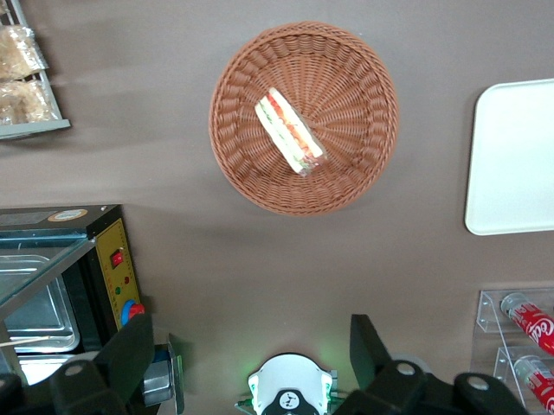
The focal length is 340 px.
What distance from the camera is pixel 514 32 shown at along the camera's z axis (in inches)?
20.35

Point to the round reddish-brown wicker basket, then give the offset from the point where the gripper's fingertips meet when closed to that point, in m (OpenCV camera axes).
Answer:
(346, 69), offset (0.119, -0.278, 0.365)

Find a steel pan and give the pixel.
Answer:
(52, 285)

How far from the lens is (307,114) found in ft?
1.809

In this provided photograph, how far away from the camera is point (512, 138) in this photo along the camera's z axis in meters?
0.569

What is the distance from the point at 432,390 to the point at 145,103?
592 mm

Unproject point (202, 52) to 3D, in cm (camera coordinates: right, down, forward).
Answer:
(-12.3, -25.8, 53.9)

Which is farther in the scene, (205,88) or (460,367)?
(460,367)

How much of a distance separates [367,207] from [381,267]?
130 millimetres

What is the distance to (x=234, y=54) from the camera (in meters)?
0.539

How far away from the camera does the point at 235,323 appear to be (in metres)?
0.712

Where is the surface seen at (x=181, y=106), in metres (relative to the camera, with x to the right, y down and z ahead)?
(-0.167, -0.179, 0.569)

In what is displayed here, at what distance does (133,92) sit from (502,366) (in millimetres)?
901

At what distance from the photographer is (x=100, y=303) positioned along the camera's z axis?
55.9 centimetres

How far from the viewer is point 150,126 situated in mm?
582

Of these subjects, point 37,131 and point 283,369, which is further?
point 283,369

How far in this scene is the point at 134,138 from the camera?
58.9 centimetres

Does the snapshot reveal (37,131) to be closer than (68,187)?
Yes

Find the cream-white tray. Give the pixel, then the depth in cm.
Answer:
(515, 156), 57.8 cm

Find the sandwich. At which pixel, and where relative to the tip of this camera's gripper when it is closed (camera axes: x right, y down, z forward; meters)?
[289,132], offset (0.027, -0.167, 0.324)

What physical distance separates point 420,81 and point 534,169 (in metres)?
0.260
